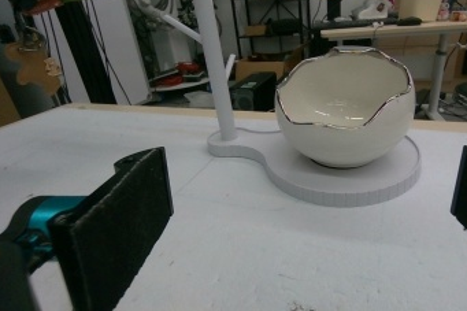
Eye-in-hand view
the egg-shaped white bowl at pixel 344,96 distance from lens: 0.34 m
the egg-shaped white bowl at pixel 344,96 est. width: 0.13 m
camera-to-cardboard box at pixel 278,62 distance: 2.60 m
